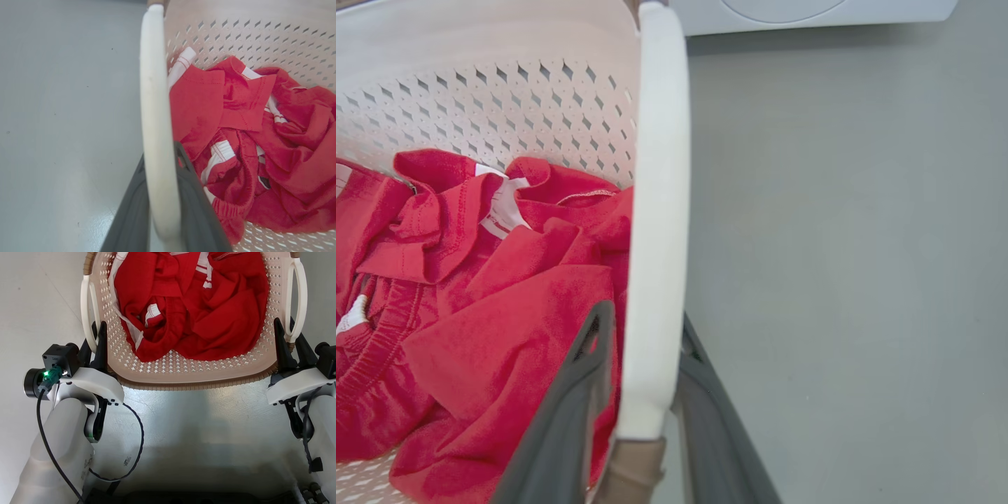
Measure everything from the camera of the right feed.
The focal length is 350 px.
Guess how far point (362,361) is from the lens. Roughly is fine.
Approximately 6 inches
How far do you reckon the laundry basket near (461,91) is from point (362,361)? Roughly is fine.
Approximately 6 inches
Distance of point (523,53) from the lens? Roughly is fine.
Approximately 6 inches
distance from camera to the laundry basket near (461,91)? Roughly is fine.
Approximately 7 inches
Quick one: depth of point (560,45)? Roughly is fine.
Approximately 6 inches
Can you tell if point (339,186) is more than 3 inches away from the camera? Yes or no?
Yes
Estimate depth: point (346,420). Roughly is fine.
Approximately 6 inches
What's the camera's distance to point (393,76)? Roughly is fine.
Approximately 6 inches
